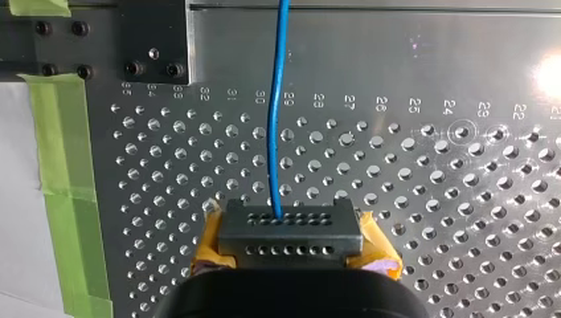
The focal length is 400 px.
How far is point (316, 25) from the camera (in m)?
0.248
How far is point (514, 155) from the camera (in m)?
0.246
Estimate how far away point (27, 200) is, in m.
0.341
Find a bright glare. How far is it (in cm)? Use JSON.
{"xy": [548, 76], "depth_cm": 22.9}
